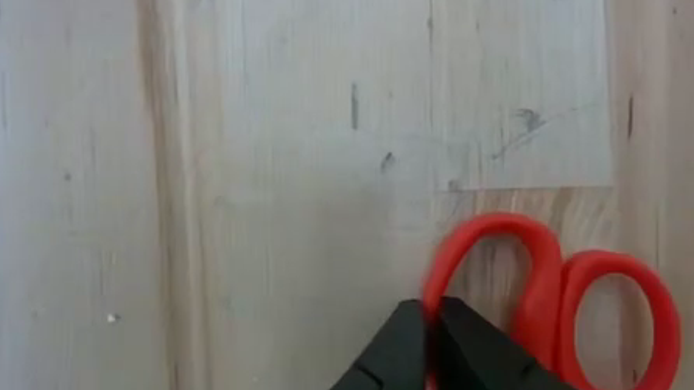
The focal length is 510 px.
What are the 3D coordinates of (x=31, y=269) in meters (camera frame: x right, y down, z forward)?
(-0.065, 0.016, 0.106)

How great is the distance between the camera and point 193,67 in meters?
0.112

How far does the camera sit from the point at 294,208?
0.111 m

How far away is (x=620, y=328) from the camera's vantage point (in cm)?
11.3

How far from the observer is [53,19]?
0.111m

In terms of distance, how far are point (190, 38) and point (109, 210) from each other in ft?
0.133

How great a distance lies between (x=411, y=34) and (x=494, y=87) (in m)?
0.022

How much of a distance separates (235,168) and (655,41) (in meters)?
0.104

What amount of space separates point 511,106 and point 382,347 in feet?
0.218

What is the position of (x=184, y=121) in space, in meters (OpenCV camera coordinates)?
(-0.034, -0.015, 0.111)

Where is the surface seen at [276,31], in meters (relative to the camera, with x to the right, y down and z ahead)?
(-0.015, -0.035, 0.114)

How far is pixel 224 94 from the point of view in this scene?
0.112 m

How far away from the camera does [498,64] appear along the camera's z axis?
0.116m

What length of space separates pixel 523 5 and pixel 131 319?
0.112 meters

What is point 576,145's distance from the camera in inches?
4.58

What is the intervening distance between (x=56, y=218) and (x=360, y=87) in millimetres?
70

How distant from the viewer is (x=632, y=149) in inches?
4.61

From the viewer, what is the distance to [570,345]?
4.09 inches
